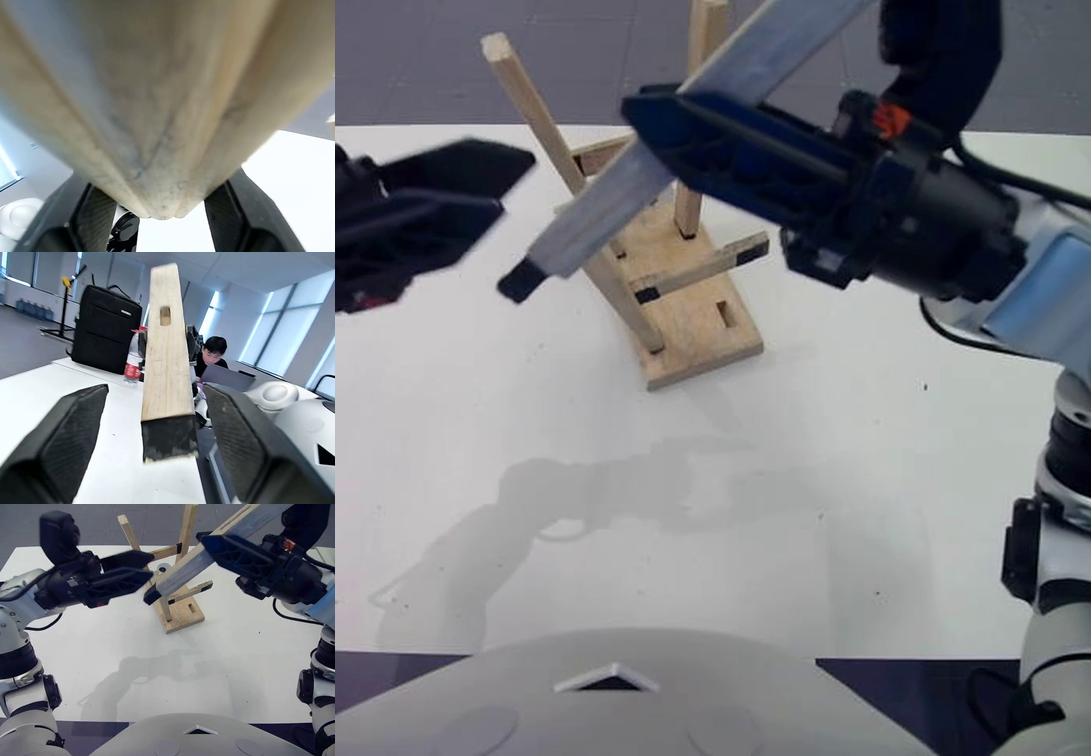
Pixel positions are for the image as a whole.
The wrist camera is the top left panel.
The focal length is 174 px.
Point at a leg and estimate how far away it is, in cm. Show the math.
Location: (151, 93)
Edges: (9, 104), (308, 104)
Size in pixels = 308 - 9 = 299 px
Actual size ~ 7.3 cm
Depth = focal length * actual size / size in pixels = 174 * 7.3 / 299 = 4.2 cm
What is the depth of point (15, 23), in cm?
3.3
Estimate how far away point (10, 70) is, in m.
0.037
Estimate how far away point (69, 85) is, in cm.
3.9
